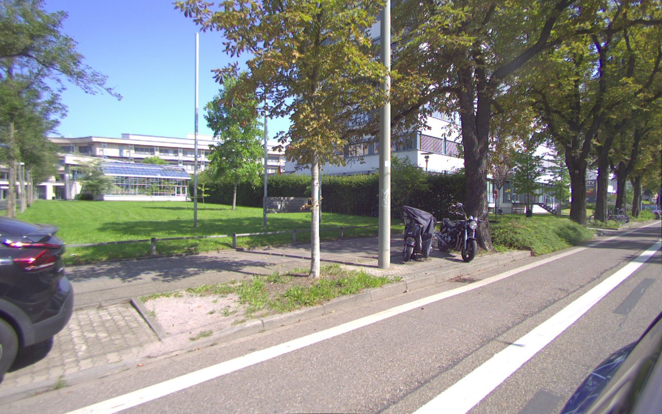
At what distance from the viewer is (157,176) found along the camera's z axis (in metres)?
56.2

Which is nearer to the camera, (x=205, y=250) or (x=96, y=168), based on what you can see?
(x=205, y=250)

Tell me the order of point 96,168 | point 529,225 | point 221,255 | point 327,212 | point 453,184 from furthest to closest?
point 96,168 > point 327,212 > point 453,184 > point 529,225 > point 221,255

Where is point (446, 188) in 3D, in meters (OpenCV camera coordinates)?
(7.39, -0.84, 21.05)

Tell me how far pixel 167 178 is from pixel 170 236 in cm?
5206

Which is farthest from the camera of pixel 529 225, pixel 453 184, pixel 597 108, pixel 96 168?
pixel 96 168

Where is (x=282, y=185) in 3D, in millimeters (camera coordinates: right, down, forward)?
(-4285, -1645, 33015)

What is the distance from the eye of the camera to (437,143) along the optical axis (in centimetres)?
3092

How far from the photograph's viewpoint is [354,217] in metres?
22.0

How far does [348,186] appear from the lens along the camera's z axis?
87.3 ft

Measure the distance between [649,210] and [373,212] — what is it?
27651 millimetres

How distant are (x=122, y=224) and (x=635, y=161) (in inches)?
1332

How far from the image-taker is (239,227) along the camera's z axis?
14.5 m

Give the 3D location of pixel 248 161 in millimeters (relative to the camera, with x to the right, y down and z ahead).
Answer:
(-6209, -3138, 27116)

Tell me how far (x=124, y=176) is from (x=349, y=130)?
5425 cm

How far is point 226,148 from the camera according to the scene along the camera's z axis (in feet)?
85.2

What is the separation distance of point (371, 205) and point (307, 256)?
16.7m

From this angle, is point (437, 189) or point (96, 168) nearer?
point (437, 189)

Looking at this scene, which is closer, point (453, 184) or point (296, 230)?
point (296, 230)

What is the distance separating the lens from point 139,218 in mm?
18800

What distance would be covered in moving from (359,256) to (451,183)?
1358 centimetres

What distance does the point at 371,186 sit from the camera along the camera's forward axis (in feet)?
82.3

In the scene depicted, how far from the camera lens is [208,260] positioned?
7945mm
